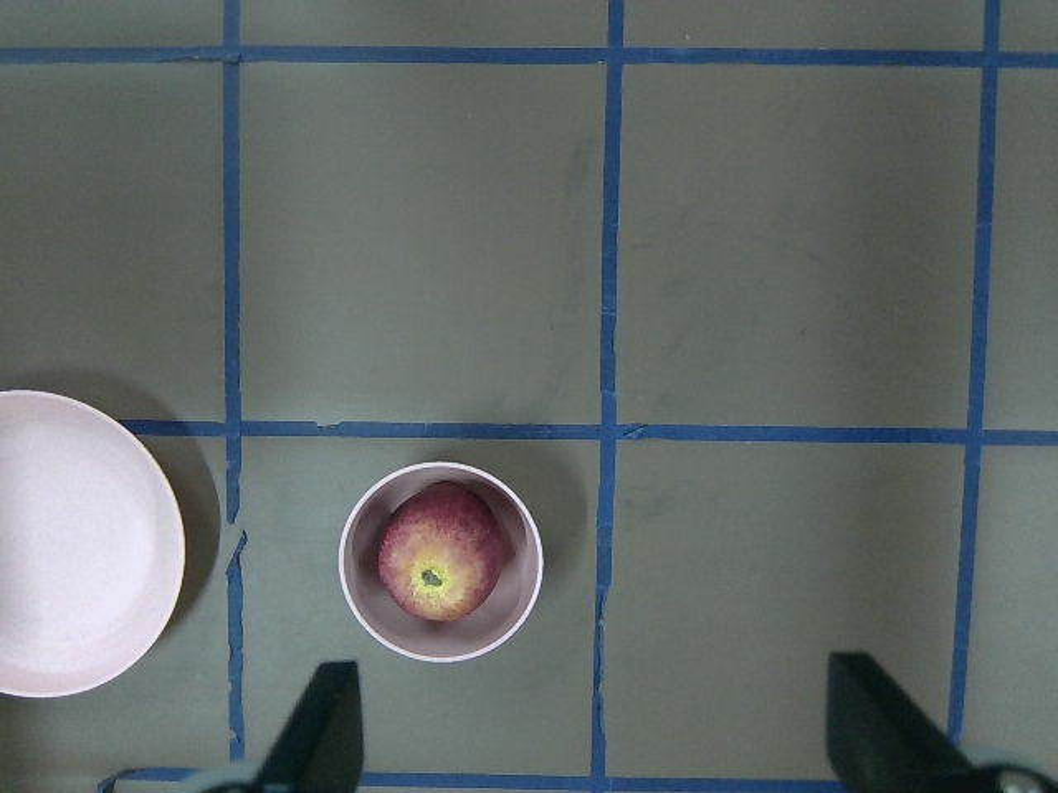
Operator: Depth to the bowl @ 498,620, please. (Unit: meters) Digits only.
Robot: 0.475
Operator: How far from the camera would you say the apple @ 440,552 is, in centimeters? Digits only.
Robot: 43.3
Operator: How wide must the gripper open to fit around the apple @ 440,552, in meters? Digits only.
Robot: 0.075
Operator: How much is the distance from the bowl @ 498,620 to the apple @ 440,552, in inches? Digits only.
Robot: 2.8
